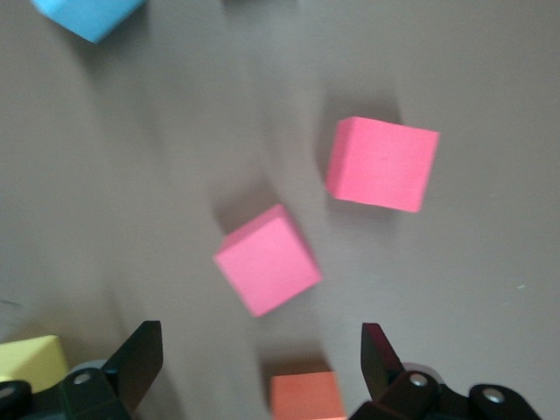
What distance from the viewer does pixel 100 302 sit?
0.32 m

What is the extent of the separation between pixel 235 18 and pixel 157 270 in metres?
0.23

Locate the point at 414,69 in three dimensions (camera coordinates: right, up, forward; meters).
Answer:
(0.111, 0.122, 0.285)

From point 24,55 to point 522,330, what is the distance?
0.52m

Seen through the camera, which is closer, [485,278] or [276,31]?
[276,31]

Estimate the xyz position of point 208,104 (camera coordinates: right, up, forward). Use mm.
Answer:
(-63, 93, 288)

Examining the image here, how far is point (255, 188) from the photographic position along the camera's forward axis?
0.30m

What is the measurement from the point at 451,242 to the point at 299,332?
168 millimetres

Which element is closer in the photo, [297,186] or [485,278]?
[297,186]

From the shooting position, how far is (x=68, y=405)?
94 millimetres

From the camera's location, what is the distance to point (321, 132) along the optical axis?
29.4 centimetres

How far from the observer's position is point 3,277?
31.6 cm

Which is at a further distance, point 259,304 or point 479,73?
point 479,73

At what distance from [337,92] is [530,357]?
327 mm

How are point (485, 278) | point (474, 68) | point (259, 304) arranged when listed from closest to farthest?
point (259, 304)
point (474, 68)
point (485, 278)

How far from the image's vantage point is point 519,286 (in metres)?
0.33

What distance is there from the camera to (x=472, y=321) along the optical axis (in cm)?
33.2

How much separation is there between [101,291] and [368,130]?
0.918 feet

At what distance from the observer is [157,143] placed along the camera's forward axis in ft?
0.96

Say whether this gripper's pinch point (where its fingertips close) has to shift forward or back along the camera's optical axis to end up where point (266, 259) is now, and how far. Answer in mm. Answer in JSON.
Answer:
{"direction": "forward", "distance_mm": 91}

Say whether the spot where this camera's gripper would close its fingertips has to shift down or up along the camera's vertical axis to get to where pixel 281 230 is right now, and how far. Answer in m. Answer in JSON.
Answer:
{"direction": "up", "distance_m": 0.050}

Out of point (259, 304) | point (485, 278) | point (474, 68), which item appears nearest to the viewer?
point (259, 304)

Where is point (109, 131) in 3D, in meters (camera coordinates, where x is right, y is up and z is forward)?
(-0.149, 0.071, 0.291)

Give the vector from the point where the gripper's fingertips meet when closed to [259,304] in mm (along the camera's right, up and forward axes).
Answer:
(-8, -8, 99)

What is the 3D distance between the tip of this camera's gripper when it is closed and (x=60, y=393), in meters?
0.09

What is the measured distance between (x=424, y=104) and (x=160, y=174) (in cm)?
23.8

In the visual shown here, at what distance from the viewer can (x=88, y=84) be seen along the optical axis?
0.926ft
